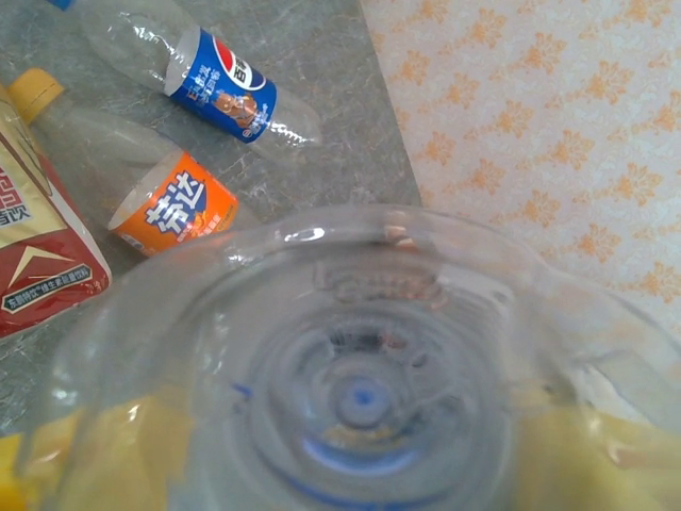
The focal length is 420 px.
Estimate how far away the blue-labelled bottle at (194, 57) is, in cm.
32.5
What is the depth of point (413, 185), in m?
0.669
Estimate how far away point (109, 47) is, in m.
0.286
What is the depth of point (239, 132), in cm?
35.3
